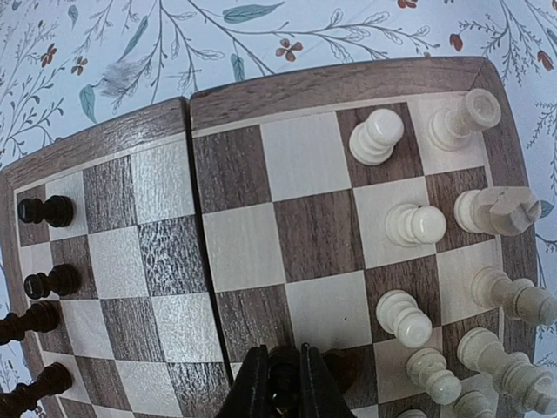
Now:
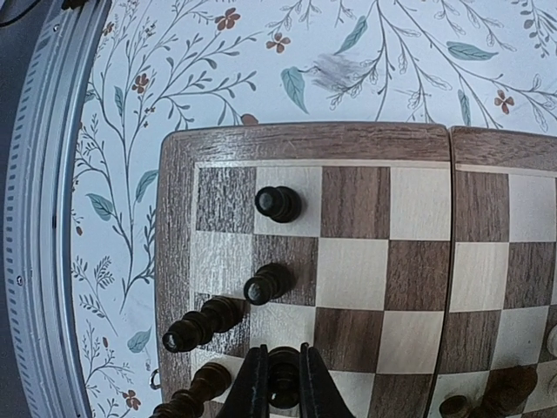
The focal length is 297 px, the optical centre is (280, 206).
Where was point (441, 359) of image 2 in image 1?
[226, 345]
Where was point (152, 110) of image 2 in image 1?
[3, 151]
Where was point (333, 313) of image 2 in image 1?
[113, 304]
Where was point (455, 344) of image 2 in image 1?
[236, 328]
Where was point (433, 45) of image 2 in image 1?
[208, 19]
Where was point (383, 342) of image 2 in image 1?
[160, 329]
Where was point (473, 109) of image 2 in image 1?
[249, 68]
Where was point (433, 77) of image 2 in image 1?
[205, 50]
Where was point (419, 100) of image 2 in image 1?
[189, 79]
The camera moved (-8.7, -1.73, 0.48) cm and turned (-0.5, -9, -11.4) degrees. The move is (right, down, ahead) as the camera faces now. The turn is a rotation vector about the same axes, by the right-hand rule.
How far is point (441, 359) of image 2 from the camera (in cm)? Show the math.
Same point in image 1: (226, 345)
Lens distortion: too large to triangulate
Depth ≈ 10.7 cm
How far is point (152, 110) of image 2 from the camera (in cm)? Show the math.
Same point in image 1: (3, 151)
Lens distortion: too large to triangulate
Depth ≈ 18.2 cm
